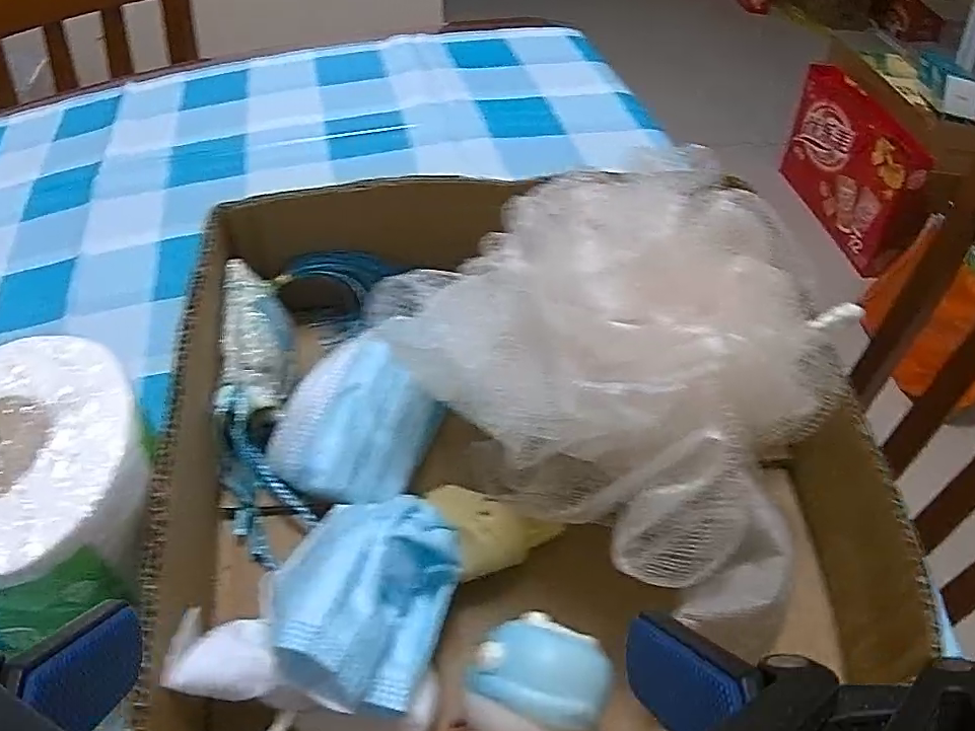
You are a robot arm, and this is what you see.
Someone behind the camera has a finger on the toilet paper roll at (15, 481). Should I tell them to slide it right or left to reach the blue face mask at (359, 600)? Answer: Right
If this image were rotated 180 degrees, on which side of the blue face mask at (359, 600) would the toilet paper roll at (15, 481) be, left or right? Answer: Right
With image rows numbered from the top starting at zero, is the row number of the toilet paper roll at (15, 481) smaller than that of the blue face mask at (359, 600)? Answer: Yes
